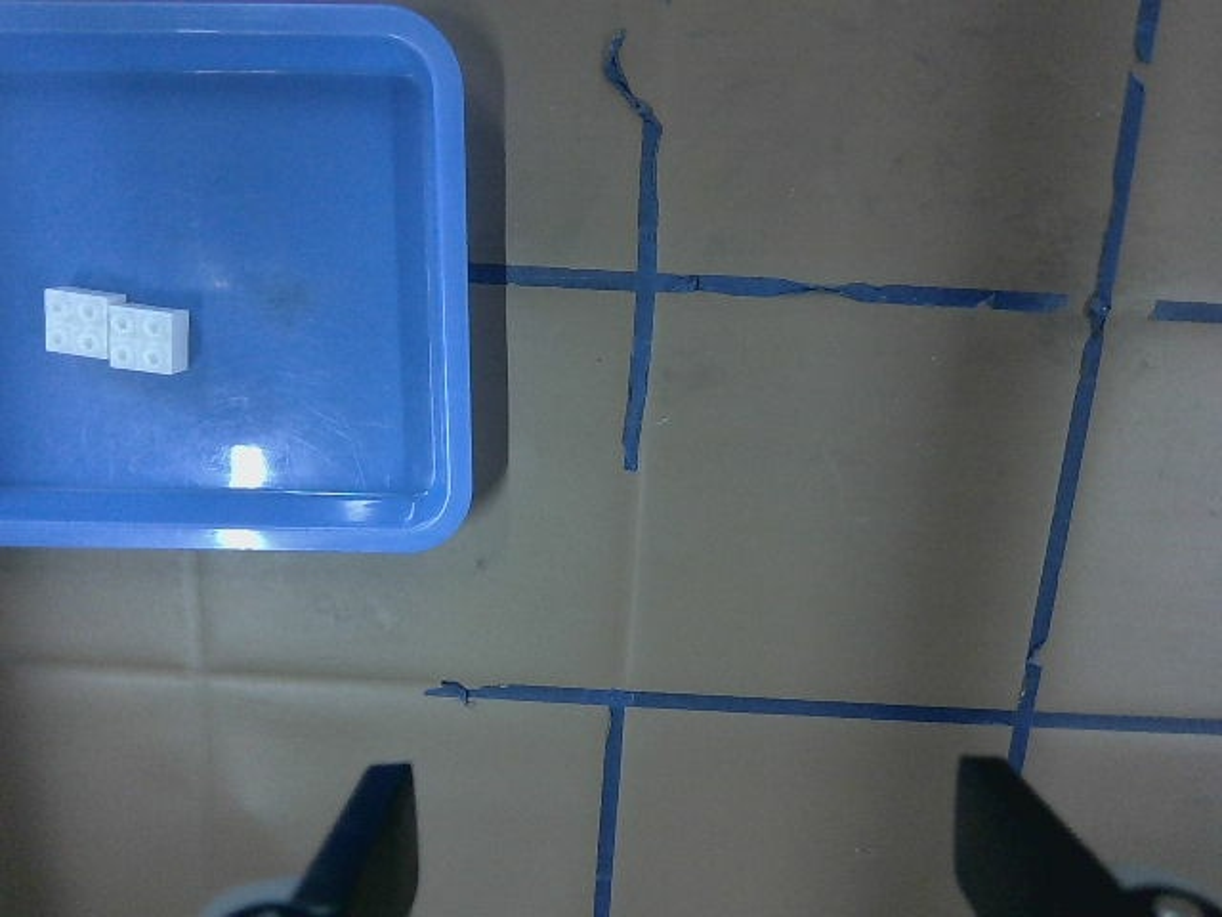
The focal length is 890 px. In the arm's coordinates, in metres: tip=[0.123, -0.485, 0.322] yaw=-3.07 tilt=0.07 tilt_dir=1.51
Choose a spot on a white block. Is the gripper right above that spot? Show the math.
White block: pixel (146, 333)
Going straight down, the gripper lands at: (643, 458)
Offset right in the image: about -0.252 m
Offset up in the image: about 0.073 m
Image right, in the arm's axes = (cos(yaw), sin(yaw)) = (cos(-3.07), sin(-3.07)) = (-0.997, -0.072)
Image up, in the arm's axes = (-sin(yaw), cos(yaw)) = (0.072, -0.997)
Move = offset right * image right + offset up * image up = -0.252 * (-0.997, -0.072) + 0.073 * (0.072, -0.997) = (0.257, -0.055) m
Goal = tip + move = (0.123, -0.485) + (0.257, -0.055) = (0.380, -0.540) m
Distance to move = sqrt(0.257^2 + (-0.055)^2) = 0.263 m
Lined up (within 0.02 m)? 0.263 >= 0.02, so no
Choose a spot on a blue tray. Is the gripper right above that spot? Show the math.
Blue tray: pixel (249, 167)
Going straight down, the gripper lands at: (643, 458)
Offset right in the image: about -0.197 m
Offset up in the image: about 0.156 m
Image right, in the arm's axes = (cos(yaw), sin(yaw)) = (cos(-3.07), sin(-3.07)) = (-0.997, -0.072)
Image up, in the arm's axes = (-sin(yaw), cos(yaw)) = (0.072, -0.997)
Move = offset right * image right + offset up * image up = -0.197 * (-0.997, -0.072) + 0.156 * (0.072, -0.997) = (0.208, -0.141) m
Goal = tip + move = (0.123, -0.485) + (0.208, -0.141) = (0.331, -0.626) m
Distance to move = sqrt(0.208^2 + (-0.141)^2) = 0.251 m
Lined up (within 0.02 m)? 0.251 >= 0.02, so no
